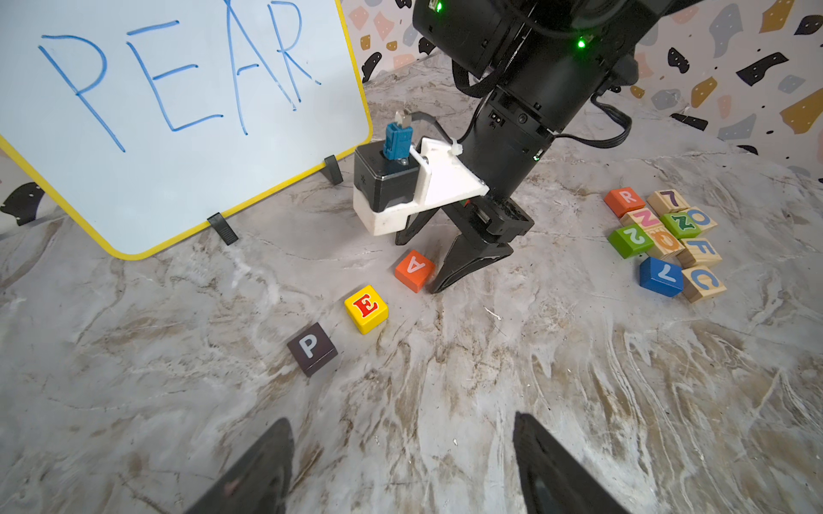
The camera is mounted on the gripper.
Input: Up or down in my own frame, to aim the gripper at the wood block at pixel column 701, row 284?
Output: Down
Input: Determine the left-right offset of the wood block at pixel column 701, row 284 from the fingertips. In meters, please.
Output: 0.292 meters to the right
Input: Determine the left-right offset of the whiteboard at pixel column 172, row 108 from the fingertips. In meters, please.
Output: 0.204 meters to the left
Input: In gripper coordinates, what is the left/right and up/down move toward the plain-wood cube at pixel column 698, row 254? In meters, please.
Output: 0.310 meters to the right; 0.038 meters down
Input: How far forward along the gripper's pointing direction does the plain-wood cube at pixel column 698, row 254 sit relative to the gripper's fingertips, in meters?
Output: About 0.216 meters
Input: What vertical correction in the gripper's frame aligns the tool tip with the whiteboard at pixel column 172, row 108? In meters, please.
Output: 0.091 meters up
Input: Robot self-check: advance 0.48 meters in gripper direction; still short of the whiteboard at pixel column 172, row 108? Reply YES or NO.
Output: NO
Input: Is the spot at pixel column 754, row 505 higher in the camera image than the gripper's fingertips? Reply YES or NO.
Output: NO
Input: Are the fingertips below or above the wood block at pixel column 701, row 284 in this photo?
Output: Below
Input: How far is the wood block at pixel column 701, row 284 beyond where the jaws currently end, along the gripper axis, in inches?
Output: About 7.2 inches
